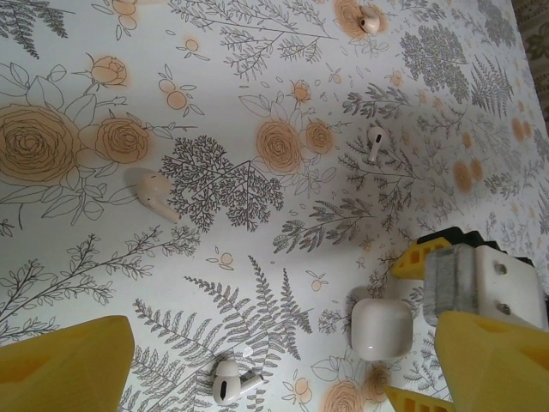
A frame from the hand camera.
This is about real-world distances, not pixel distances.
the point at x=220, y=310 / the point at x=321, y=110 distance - 7 inches
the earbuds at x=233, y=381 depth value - 7 inches
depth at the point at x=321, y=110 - 11 inches
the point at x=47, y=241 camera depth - 6 inches
